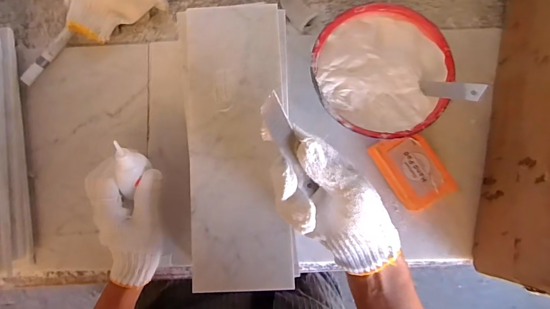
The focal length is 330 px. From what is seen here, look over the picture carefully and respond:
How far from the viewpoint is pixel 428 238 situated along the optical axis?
0.448 m

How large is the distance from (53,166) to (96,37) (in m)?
0.183

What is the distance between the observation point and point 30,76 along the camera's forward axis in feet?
1.348

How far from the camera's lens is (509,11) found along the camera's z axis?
48.4 centimetres

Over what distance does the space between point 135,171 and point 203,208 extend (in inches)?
3.25

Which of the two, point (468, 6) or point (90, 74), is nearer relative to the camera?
point (90, 74)

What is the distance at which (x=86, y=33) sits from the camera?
1.371 ft

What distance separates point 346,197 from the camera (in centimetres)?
27.5

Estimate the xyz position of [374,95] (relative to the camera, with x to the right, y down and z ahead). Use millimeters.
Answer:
(119, -72, 418)

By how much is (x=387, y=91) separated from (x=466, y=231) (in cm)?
20.7

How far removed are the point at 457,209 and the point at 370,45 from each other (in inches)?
9.34

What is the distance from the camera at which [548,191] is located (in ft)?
1.140

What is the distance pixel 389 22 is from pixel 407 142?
0.152 metres

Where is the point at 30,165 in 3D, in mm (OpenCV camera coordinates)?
(-328, 15, 406)

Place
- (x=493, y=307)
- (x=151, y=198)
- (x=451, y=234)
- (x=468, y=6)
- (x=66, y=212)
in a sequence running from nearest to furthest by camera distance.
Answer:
(x=151, y=198), (x=66, y=212), (x=451, y=234), (x=468, y=6), (x=493, y=307)

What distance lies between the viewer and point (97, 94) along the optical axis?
425 millimetres

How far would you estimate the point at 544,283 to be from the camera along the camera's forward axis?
33.9cm

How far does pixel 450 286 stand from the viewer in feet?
4.052

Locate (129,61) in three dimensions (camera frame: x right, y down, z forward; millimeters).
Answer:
(-206, -131, 440)

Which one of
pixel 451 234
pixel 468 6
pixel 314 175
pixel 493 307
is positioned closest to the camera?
pixel 314 175

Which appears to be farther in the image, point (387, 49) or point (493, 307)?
point (493, 307)

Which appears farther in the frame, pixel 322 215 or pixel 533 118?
pixel 533 118

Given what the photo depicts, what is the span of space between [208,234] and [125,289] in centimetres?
12.0
